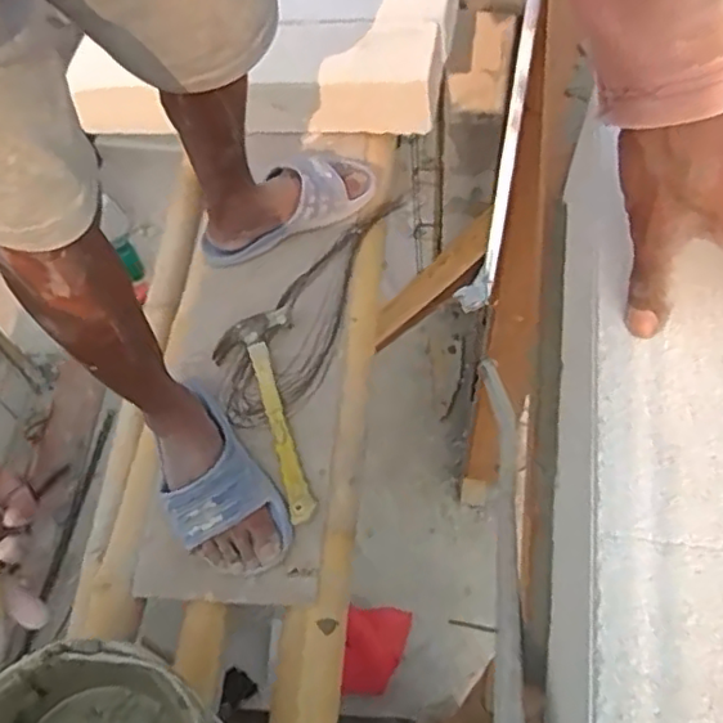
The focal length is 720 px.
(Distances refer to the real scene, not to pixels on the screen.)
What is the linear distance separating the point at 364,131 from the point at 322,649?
72.6 centimetres

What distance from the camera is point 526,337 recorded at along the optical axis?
1.506 metres

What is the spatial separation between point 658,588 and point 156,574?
63.7 centimetres

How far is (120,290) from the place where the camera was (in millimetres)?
642

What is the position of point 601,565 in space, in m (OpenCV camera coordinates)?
(0.112, 0.095, 0.338)

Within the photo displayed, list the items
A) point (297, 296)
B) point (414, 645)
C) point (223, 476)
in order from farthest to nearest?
point (414, 645)
point (297, 296)
point (223, 476)

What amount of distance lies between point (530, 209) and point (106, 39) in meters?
1.038

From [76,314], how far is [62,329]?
0.096 feet

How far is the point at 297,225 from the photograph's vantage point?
1010mm

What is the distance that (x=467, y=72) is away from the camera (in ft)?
6.312

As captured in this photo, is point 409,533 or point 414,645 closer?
point 414,645

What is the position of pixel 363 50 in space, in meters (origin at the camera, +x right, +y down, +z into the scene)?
(0.003, -0.441, 1.026)

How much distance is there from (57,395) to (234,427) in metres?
2.037

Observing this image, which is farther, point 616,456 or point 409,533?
point 409,533

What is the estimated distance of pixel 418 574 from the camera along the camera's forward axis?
2.463 meters

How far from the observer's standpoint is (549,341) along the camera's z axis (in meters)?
0.538

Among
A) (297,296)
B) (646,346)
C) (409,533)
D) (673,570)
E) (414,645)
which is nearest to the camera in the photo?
(673,570)

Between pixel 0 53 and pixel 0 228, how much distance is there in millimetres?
111

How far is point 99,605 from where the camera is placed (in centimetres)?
81.6

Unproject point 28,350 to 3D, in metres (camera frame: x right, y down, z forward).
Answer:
(-1.230, -0.040, 2.673)

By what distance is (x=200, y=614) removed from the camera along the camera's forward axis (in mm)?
808

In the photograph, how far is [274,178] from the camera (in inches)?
39.95

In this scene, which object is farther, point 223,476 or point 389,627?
point 389,627
